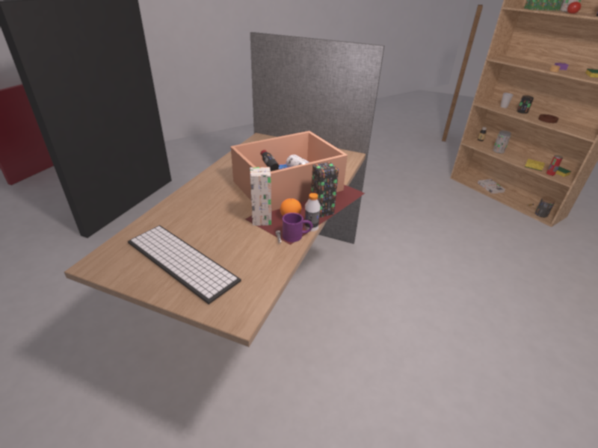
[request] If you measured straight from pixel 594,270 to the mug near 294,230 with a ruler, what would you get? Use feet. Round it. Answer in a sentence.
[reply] The direct distance between pixel 594,270 and the mug near 294,230 works out to 7 ft.
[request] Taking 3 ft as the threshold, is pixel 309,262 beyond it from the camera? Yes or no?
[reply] yes
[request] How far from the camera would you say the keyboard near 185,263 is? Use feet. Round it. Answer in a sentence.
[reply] Seen from the camera, the keyboard near 185,263 lies at a depth of 4 ft.
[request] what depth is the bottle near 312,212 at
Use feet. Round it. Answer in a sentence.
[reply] The bottle near 312,212 appears at a camera distance of 4 ft.
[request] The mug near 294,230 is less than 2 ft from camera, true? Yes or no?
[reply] no
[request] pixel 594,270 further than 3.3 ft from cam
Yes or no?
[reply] yes
